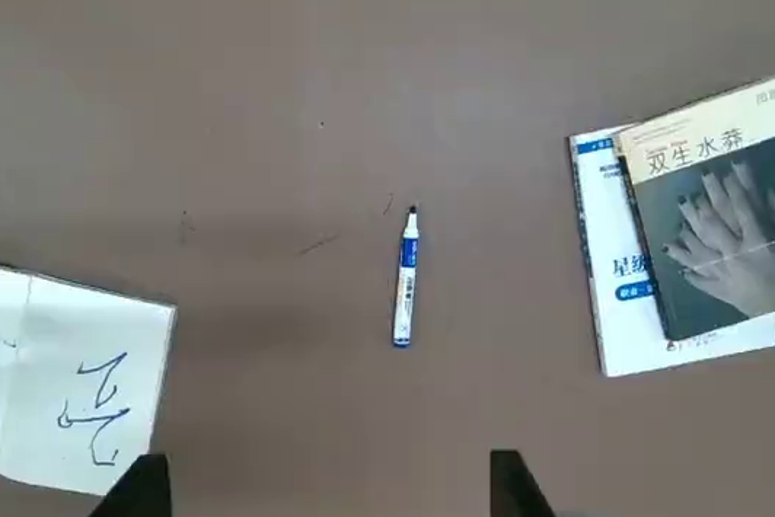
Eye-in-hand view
Compared with the jaws, is the slim blue-and-white marker seen at x=411, y=233 on the left or the right? Return JSON.
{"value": "right"}
In the gripper's camera frame: up or down to point at the slim blue-and-white marker seen at x=411, y=233? Return JSON.
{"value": "up"}
How far to go forward till I'm level with the slim blue-and-white marker seen at x=411, y=233? Answer in mm. Return JSON.
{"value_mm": 381}
